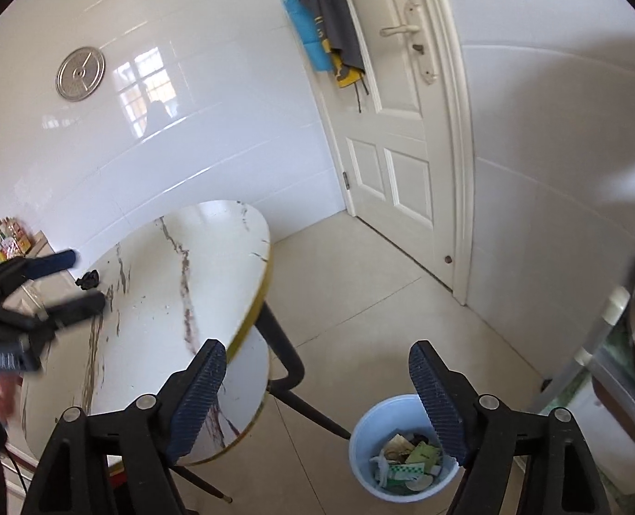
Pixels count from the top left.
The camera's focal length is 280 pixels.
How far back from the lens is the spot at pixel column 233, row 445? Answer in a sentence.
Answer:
I'd say 38.4 centimeters.
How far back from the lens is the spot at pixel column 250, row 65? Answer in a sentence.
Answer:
I'd say 115.4 centimeters.
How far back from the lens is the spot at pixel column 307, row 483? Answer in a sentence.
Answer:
I'd say 63.6 centimeters.
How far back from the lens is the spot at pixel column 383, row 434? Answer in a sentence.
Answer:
I'd say 63.0 centimeters.
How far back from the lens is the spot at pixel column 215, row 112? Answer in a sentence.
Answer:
I'd say 121.2 centimeters.
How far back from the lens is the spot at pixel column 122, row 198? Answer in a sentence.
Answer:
I'd say 119.9 centimeters.
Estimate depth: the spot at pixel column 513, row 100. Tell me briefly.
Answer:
42.2 centimeters.
